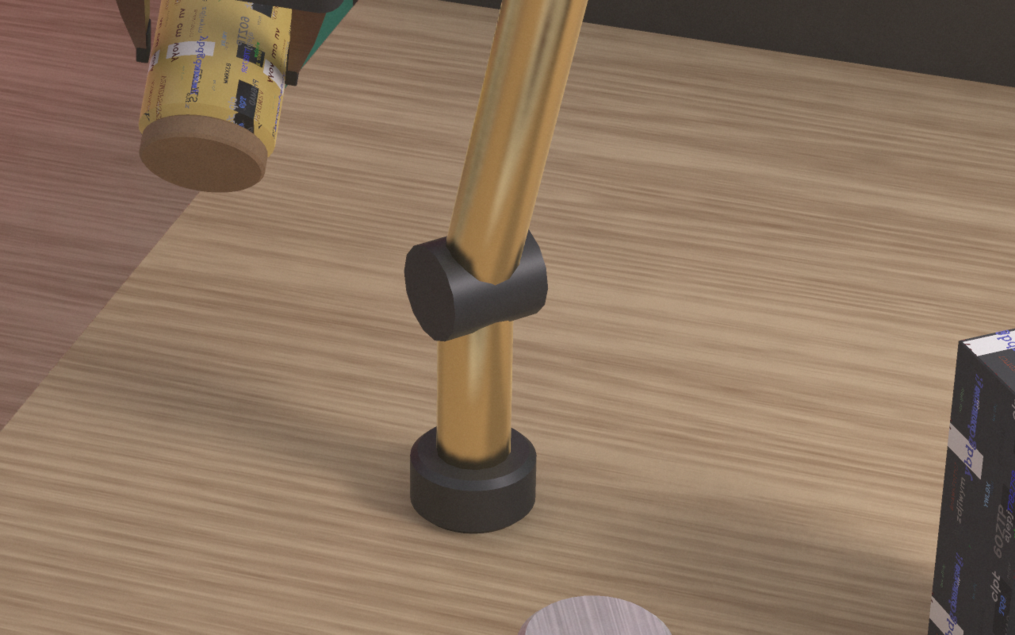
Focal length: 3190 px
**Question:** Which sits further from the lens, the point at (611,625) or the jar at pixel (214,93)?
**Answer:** It would be the jar at pixel (214,93).

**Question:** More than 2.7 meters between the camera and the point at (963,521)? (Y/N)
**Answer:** N.

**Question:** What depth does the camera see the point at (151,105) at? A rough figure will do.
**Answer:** It's about 1.9 meters away.

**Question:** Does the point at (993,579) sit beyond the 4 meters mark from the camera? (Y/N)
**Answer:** N.

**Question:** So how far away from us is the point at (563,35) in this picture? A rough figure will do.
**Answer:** The point at (563,35) sits about 1.6 meters away.

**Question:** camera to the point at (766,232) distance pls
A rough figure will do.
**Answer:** The point at (766,232) sits about 2.0 meters away.

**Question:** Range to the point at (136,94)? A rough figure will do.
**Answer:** 3.8 meters.

